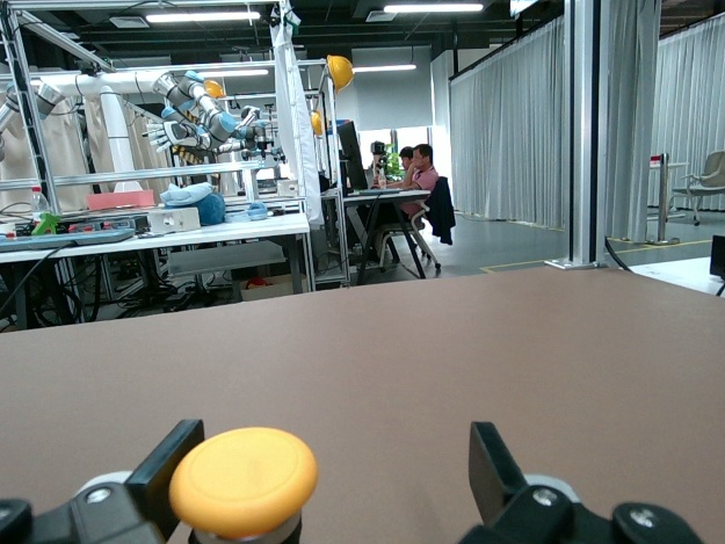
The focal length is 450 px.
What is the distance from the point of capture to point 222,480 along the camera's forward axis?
110mm

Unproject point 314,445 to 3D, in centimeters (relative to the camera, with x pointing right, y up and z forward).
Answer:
(-2.8, -10.2, 26.1)

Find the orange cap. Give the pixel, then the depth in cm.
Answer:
(244, 481), 11.0 cm

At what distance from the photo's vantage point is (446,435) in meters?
0.261

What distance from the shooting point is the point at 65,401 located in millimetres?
342

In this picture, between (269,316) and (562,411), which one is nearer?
(562,411)

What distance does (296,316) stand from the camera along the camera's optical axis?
0.504 meters

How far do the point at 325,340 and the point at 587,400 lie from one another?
22.8cm

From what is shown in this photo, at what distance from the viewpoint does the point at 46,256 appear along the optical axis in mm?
1525

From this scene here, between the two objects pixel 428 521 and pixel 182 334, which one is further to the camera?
pixel 182 334

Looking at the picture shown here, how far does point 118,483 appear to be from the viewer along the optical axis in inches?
4.37

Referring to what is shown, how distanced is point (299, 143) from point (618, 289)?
1.957 metres

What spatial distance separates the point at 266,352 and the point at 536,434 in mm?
242

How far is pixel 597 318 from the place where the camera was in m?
0.420

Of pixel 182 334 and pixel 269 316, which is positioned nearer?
pixel 182 334

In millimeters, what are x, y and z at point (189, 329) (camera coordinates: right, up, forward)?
(-189, -63, 490)

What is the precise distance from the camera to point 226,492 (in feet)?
0.350

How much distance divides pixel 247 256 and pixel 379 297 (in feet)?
5.727
